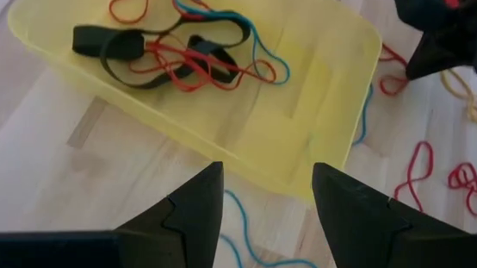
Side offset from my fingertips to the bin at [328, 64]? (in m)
0.088 metres right
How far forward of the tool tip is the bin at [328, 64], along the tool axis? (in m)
0.235 metres
